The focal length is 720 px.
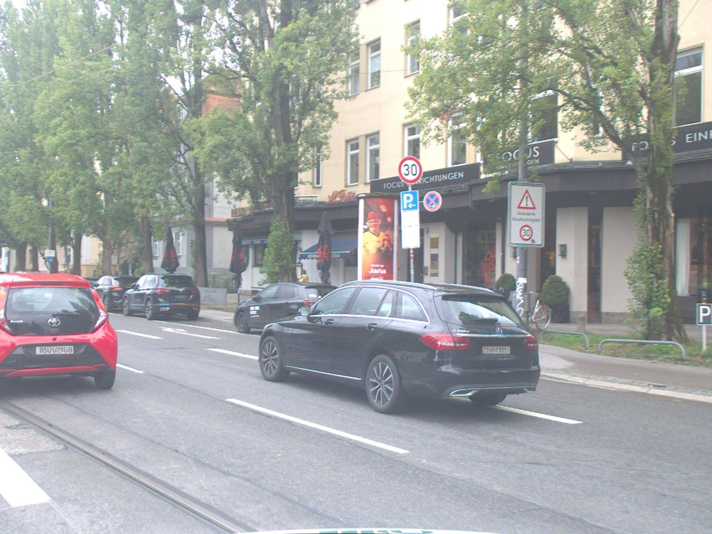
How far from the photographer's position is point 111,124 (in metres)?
42.6

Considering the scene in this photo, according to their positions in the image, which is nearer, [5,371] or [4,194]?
[5,371]

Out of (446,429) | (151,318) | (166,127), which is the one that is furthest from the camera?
(166,127)

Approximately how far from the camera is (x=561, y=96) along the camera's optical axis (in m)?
14.3

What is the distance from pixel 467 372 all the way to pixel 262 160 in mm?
21769

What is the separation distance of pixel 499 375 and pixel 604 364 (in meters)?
6.80

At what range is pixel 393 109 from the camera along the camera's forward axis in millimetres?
33388

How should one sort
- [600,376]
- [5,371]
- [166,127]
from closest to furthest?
[5,371] → [600,376] → [166,127]

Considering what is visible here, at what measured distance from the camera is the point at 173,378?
1060 centimetres

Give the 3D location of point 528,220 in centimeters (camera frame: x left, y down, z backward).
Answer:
(-449, -114, -1875)

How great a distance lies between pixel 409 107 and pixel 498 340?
975 centimetres

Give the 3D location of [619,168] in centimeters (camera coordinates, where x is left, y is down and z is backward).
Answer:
(-786, -280, -2158)

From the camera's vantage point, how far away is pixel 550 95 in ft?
53.4

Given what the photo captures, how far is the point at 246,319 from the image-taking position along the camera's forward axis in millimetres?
20319

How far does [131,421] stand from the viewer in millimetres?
7337

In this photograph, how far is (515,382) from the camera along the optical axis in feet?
24.1

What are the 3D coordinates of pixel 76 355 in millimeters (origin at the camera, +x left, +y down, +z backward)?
(3310, 1004, -8453)

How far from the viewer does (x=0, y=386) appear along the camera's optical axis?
808 cm

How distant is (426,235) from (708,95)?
1300 centimetres

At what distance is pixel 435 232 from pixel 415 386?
919 inches

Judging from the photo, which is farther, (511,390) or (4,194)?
(4,194)

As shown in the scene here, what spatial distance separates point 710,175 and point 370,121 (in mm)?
18302

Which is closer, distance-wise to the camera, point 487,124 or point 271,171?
point 487,124
